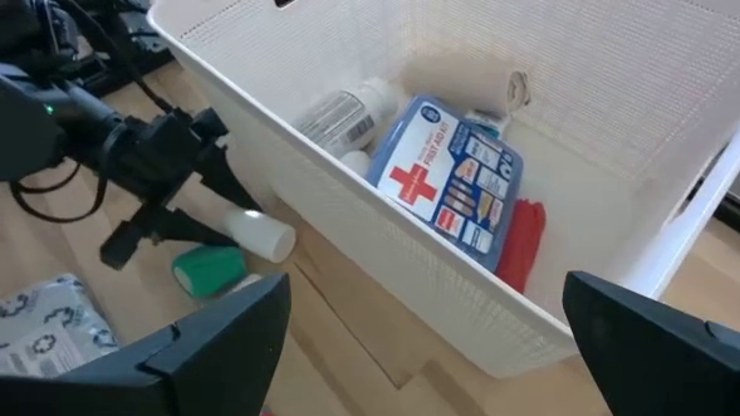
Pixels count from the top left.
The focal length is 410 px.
Before grasping the basket at (x=662, y=74), should you move the gripper right?
Yes
How far past the fingertips, in the pointing direction, is the basket at (x=662, y=74)?
10.5 inches
Should the arm shift up or down, in the image from its camera, to be aimed at the basket at (x=662, y=74)?
Up
